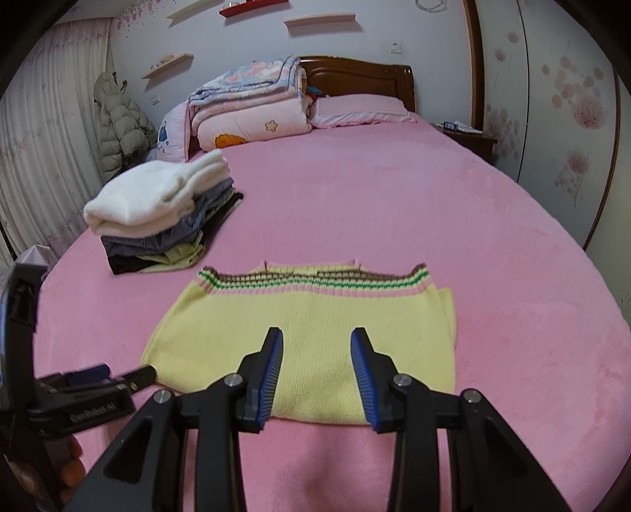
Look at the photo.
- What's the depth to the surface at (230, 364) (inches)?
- About 8.4 in from the camera.
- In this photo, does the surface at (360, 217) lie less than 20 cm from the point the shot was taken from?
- No
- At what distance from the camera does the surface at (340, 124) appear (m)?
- The surface at (340, 124) sits about 1.196 m away.
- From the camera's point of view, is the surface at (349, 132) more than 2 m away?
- No
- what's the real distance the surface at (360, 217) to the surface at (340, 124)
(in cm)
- Just about 107.0 cm.
